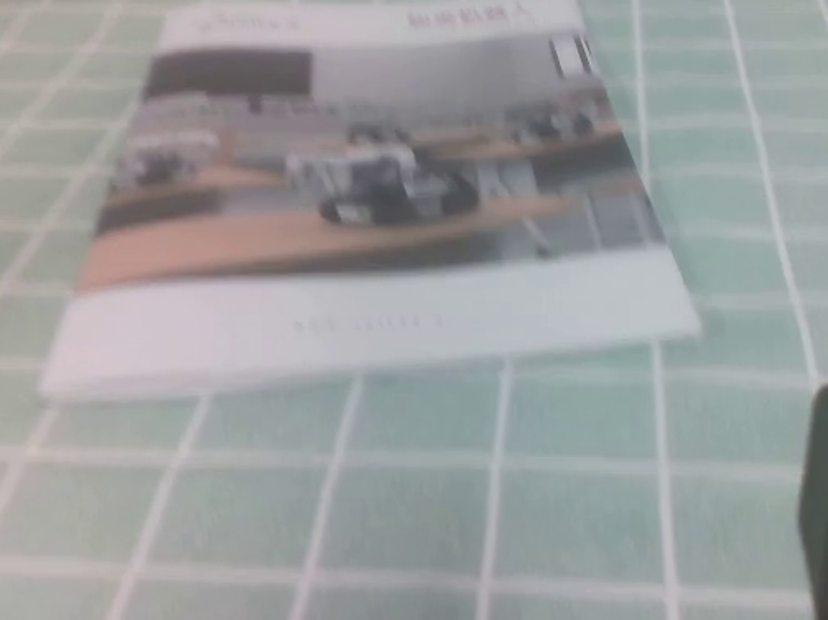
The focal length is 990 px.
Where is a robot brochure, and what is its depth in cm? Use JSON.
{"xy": [358, 188], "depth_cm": 39.0}
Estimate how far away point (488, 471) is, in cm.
28.4
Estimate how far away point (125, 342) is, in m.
0.322
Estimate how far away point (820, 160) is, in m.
0.400
